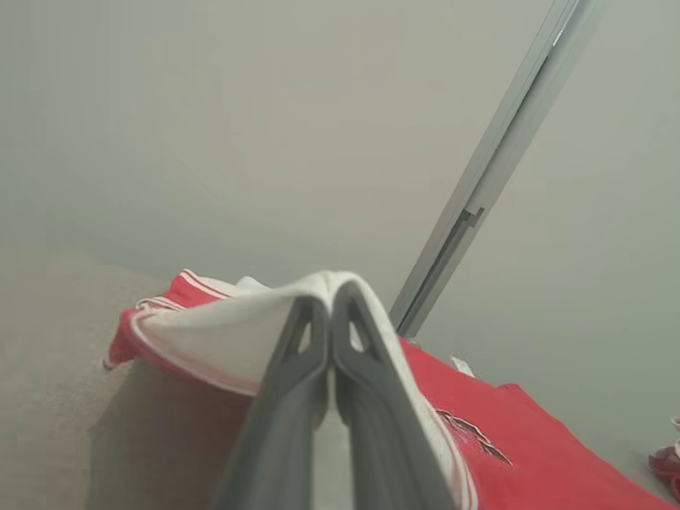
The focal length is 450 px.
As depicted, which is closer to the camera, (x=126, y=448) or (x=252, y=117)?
(x=126, y=448)

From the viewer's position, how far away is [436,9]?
0.594 metres

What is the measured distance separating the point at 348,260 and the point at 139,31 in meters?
0.440

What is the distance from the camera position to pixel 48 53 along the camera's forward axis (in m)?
0.563

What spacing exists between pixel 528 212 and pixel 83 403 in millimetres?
681

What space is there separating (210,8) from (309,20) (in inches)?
5.07

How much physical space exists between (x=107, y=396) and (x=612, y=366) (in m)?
0.920

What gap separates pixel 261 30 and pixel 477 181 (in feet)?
1.280

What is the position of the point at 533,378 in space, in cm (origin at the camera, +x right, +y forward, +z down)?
(37.6, 88.3, 24.0)

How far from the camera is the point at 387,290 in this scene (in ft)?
2.525

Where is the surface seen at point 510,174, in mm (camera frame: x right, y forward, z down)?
(270, 708, -126)

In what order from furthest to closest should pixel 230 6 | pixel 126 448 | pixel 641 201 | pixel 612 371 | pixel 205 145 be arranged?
pixel 612 371, pixel 641 201, pixel 205 145, pixel 230 6, pixel 126 448

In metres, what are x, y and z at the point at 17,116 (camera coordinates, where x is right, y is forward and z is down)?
(-0.438, 0.592, -0.188)

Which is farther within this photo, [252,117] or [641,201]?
[641,201]

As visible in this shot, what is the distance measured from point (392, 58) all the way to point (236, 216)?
0.323 metres

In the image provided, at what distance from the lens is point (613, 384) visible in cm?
90.4

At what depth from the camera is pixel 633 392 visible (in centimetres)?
91.6

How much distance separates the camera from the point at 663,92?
66.7 centimetres

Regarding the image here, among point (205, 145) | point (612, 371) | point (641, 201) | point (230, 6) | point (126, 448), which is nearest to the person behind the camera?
point (126, 448)

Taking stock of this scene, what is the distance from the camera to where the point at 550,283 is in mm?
797

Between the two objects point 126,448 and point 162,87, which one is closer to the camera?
point 126,448

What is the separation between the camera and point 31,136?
606mm

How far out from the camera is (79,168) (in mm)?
631
